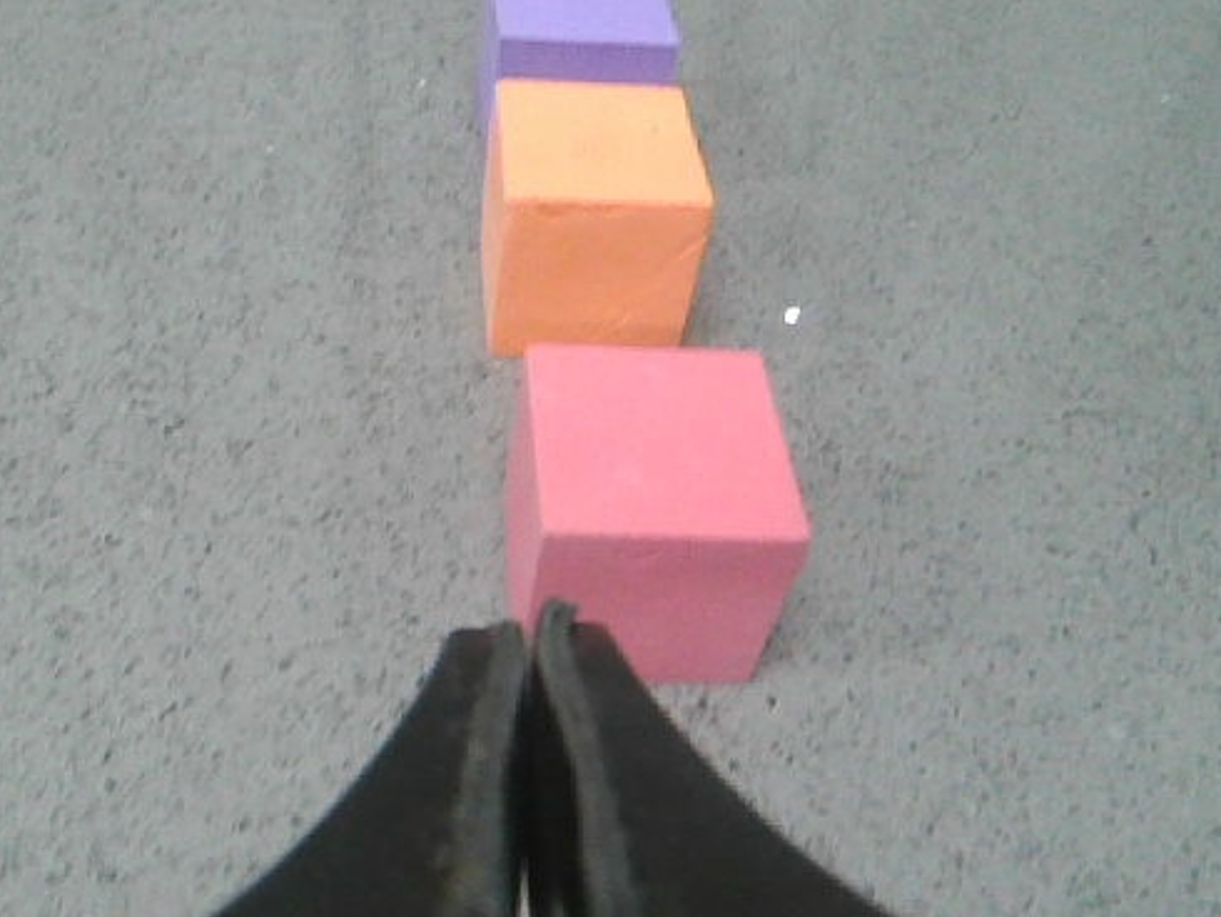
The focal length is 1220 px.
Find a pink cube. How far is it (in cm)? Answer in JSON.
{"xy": [654, 492], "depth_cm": 27.2}
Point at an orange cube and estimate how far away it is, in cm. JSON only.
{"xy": [599, 190], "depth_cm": 34.5}
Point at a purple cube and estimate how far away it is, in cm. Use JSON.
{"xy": [564, 16], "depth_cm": 41.4}
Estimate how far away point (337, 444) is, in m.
0.35
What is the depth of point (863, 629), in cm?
32.5
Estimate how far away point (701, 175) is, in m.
0.35
